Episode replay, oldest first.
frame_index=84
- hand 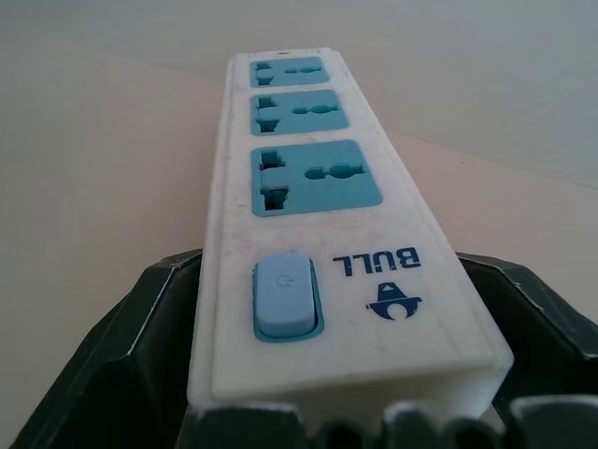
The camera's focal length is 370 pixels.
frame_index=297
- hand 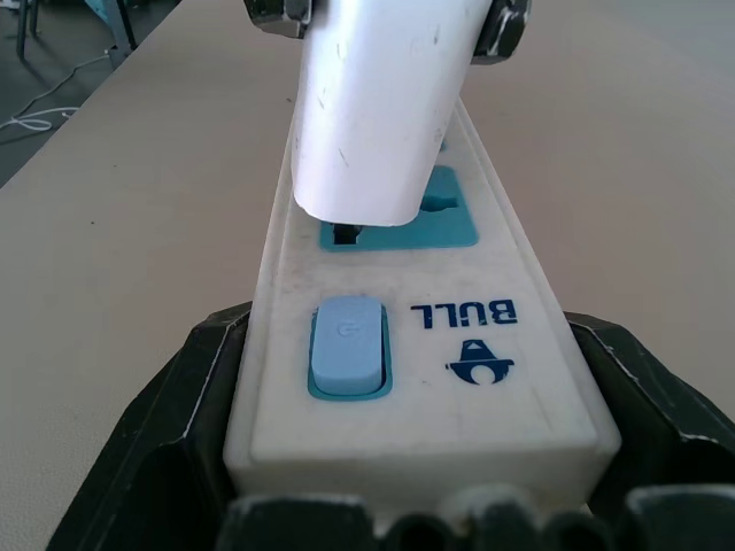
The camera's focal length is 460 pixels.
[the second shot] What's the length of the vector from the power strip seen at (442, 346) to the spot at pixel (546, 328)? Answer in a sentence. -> Between the power strip seen at (442, 346) and the spot at pixel (546, 328), the distance is 1.7 cm.
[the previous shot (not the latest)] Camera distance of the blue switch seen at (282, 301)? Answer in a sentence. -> Measured from the camera, the blue switch seen at (282, 301) is 6.5 cm away.
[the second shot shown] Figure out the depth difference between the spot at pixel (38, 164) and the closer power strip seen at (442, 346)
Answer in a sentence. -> The front-to-back separation from the power strip seen at (442, 346) back to the spot at pixel (38, 164) is 12.6 cm.
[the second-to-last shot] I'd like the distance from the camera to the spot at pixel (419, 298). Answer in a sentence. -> The range from the camera to the spot at pixel (419, 298) is 6.7 cm.
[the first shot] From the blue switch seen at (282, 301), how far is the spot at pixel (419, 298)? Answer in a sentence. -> The Euclidean distance from the blue switch seen at (282, 301) to the spot at pixel (419, 298) measures 2.5 cm.
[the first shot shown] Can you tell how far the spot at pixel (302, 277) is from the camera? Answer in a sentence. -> The z-distance from the camera to the spot at pixel (302, 277) is 6.8 cm.
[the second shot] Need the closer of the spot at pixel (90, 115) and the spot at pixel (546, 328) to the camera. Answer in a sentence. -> Between the spot at pixel (546, 328) and the spot at pixel (90, 115), the nearer to the camera turns out to be the spot at pixel (546, 328).
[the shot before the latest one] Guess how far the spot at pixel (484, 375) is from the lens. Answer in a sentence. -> The scene depth at the spot at pixel (484, 375) is 6.0 cm.
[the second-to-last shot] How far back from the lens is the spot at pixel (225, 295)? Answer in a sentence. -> Along the camera's viewing axis, the spot at pixel (225, 295) is 6.9 cm out.
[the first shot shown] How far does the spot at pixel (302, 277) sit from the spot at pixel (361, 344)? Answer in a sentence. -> The spot at pixel (302, 277) lies at a distance from the spot at pixel (361, 344) of about 1.5 cm.
